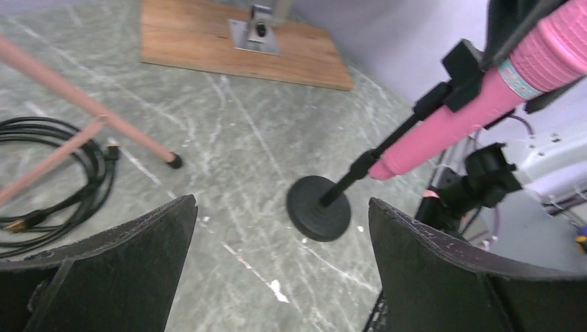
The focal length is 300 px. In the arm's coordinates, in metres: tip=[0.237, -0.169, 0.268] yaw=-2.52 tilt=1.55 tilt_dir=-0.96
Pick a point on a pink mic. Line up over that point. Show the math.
Pink mic: at (545, 63)
Where the gripper would land: (208, 310)
Gap right in the image ≈ 0.118 m
Gap up in the image ≈ 0.063 m
Image right, in the arm's axes = (cos(yaw), sin(yaw)) = (cos(-2.52), sin(-2.52)) = (-0.813, -0.582)
Image up, in the arm's axes = (-sin(yaw), cos(yaw)) = (0.582, -0.813)
Move = gap right × image right + gap up × image up = 0.118 × (-0.813, -0.582) + 0.063 × (0.582, -0.813) = (-0.059, -0.120) m
Target = tip + move = (0.237, -0.169) + (-0.059, -0.120) = (0.178, -0.289) m
Length of the move = √((-0.059)² + (-0.120)²) = 0.134 m
Lined up to begin with (within 0.02 m)? 0.134 ≥ 0.02, so no
